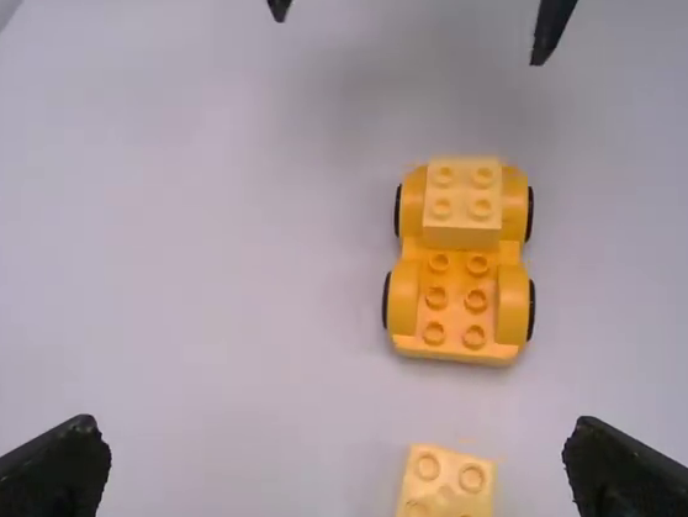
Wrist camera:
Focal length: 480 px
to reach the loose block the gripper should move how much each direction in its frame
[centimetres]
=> 3.9 centimeters to the right, then 7.5 centimeters down, then 4.5 centimeters forward
